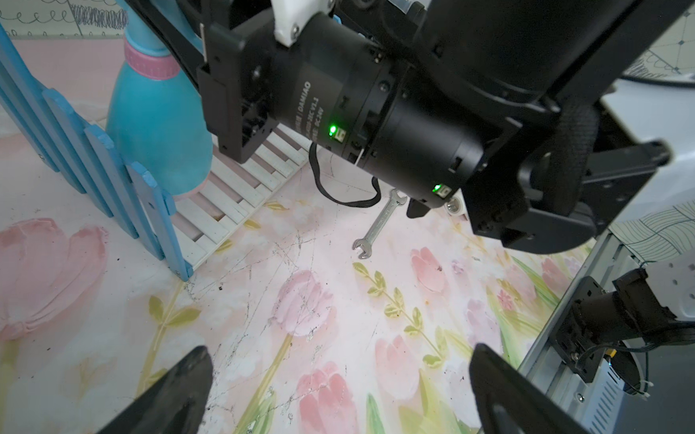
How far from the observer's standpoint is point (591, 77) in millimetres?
102

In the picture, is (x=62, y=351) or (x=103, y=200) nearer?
(x=62, y=351)

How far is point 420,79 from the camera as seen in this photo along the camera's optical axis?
120mm

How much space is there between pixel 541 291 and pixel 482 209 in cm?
43.1

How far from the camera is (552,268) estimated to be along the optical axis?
0.51 m

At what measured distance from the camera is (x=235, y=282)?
0.30 meters

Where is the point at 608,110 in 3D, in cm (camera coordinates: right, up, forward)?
(14.0, 5.4, 14.6)

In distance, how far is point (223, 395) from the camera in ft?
0.83

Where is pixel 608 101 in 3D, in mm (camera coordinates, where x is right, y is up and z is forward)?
(142, 59, 147)

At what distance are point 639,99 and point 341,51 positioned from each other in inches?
6.34

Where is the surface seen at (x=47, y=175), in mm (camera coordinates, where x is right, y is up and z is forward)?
(-329, 42, 282)

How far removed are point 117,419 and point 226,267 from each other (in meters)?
0.26

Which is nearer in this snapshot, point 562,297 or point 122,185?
point 122,185

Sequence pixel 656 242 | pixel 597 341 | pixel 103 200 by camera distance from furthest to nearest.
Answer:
pixel 656 242
pixel 597 341
pixel 103 200

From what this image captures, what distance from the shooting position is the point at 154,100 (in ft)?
0.61

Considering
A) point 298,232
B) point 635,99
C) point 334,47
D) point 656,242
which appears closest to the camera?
point 334,47

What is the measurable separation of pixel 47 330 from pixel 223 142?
257mm

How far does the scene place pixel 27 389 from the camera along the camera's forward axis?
21.0cm

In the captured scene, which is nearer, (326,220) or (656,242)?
(326,220)

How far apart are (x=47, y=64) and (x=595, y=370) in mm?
881

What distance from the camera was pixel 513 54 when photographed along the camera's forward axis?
8.7cm

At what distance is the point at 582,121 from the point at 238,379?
1.029 ft

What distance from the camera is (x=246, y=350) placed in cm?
27.7
